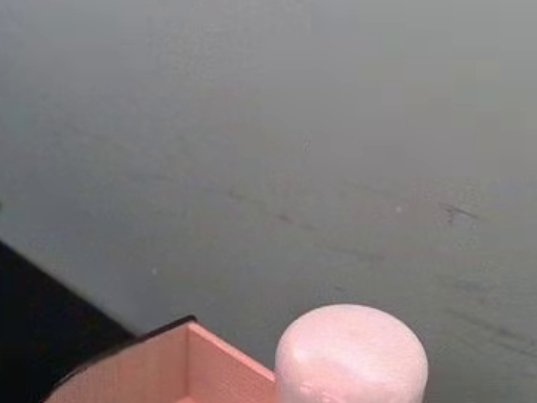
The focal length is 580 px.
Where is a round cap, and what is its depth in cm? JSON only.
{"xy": [351, 368], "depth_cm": 12.0}
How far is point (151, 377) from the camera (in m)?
0.341
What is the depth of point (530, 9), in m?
0.261
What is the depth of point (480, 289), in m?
0.320
